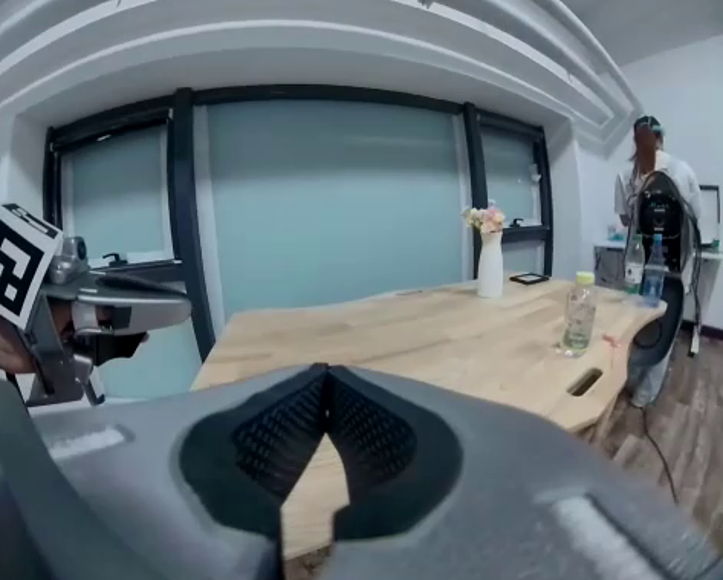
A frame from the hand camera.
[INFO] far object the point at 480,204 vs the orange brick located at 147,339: Not in this picture
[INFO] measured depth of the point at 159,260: 0.888 meters
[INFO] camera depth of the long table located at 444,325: 0.665 meters
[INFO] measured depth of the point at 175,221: 0.842 meters
